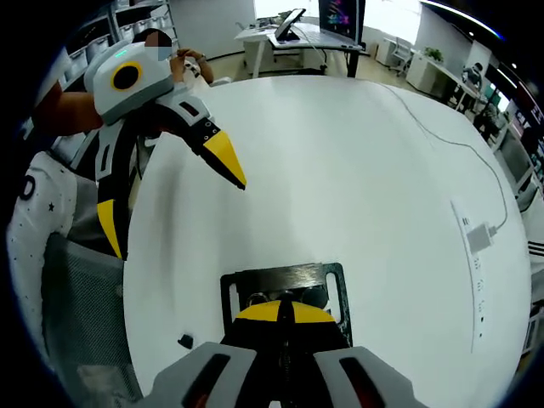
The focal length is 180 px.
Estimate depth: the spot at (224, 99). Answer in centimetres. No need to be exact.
Somewhere near 36 cm.

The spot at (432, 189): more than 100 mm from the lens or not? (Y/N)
Y

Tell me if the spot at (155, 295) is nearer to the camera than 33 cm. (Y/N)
Y

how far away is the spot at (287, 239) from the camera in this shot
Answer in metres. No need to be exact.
The camera is 0.21 m from the spot at (287, 239).

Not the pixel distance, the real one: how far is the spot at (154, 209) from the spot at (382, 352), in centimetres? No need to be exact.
Roughly 38 cm in a straight line.

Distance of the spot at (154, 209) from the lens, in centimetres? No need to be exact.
It's 24 cm away.

